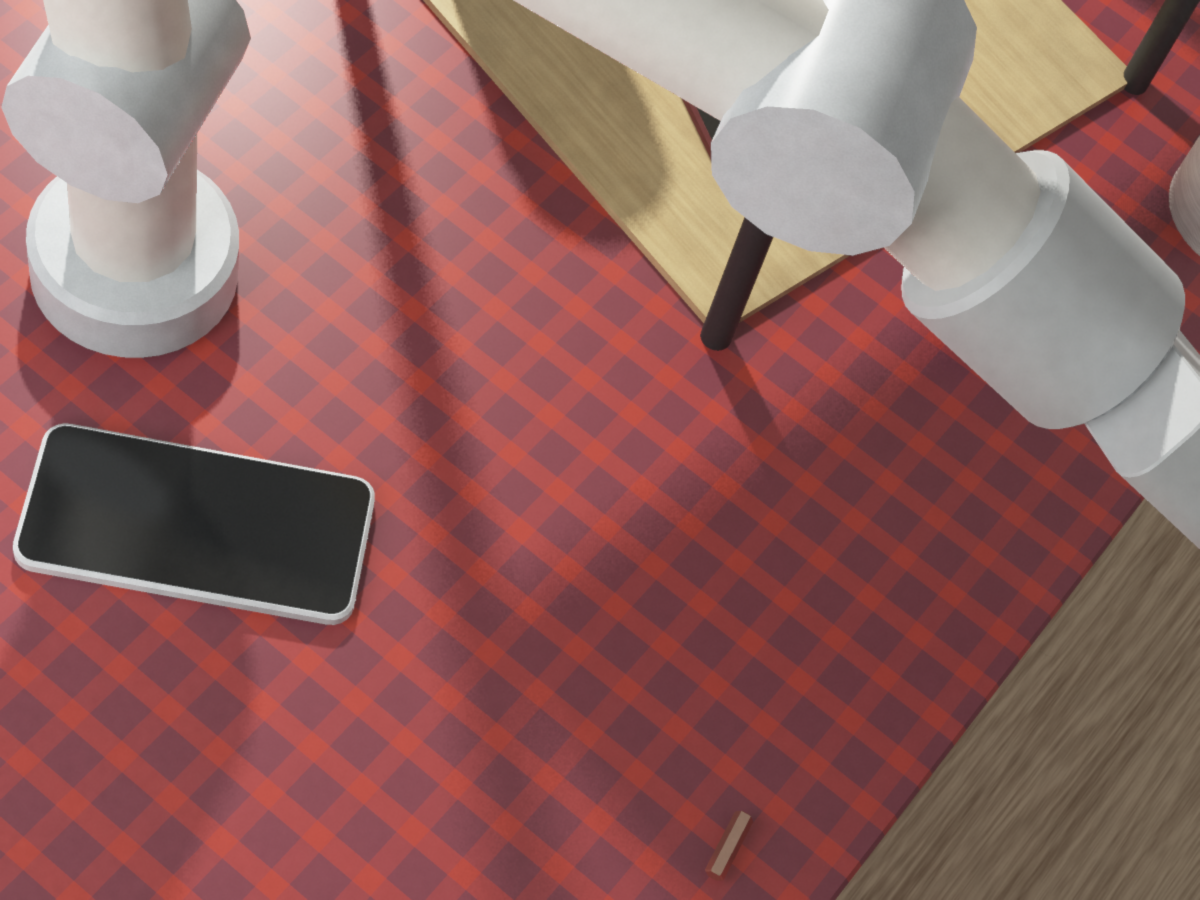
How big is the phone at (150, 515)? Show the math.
Real size ≈ 14.3 cm
Edge pixels: (27, 493), (363, 555)
Size in the image = √((363 - 27)² + (555 - 493)²) = 342 px
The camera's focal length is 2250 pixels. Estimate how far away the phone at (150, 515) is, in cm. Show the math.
Depth = focal length × real size / size in the image = 2250 × 14.3 / 342 = 94.1 cm
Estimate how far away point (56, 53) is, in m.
0.852
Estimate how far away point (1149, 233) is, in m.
1.124
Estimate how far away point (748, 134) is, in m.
0.725
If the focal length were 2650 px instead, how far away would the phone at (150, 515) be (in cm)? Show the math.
Depth = focal length × real size / size in the image = 2650 × 14.3 / 342 = 110.8 cm
